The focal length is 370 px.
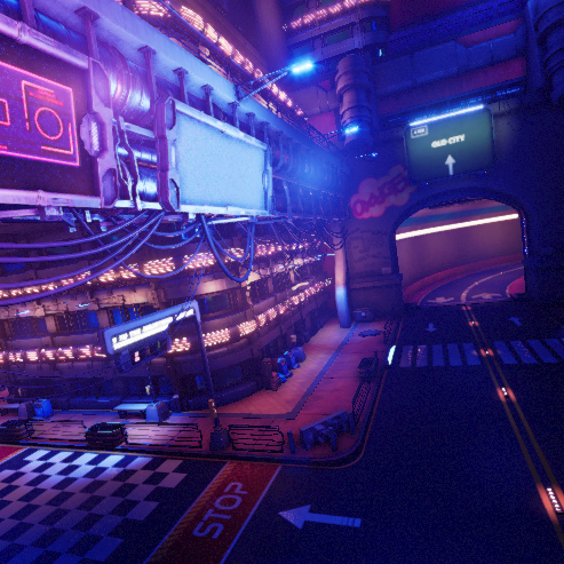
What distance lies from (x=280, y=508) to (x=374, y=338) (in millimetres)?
20484

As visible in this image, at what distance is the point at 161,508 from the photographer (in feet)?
46.8

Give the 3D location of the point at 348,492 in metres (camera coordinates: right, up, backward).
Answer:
(2.47, -7.77, -13.22)

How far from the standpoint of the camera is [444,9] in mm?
41786

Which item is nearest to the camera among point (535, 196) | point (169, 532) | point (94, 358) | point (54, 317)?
point (169, 532)

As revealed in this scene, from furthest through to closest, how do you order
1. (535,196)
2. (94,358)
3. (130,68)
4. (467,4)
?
1. (467,4)
2. (535,196)
3. (94,358)
4. (130,68)

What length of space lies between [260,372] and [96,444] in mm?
10007

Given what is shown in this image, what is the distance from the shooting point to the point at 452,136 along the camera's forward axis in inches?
1321

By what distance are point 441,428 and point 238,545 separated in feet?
32.7

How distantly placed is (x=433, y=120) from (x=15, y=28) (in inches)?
1372

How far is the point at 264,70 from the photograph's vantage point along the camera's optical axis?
36073 mm

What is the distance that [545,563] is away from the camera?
9185 mm

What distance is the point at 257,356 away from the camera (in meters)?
24.2

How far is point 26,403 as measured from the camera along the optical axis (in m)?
26.4

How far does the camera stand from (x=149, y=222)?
37.3ft

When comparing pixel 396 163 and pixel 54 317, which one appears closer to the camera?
pixel 54 317

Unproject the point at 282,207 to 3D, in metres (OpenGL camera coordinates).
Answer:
(0.05, 4.31, -21.44)

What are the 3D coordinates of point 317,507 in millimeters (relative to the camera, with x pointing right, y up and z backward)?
(1280, -8002, -12752)

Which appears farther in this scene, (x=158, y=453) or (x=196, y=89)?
(x=158, y=453)

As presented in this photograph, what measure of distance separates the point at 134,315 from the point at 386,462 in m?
17.5

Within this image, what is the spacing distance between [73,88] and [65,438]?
21.0 metres

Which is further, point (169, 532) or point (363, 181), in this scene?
point (363, 181)

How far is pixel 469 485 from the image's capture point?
1243cm
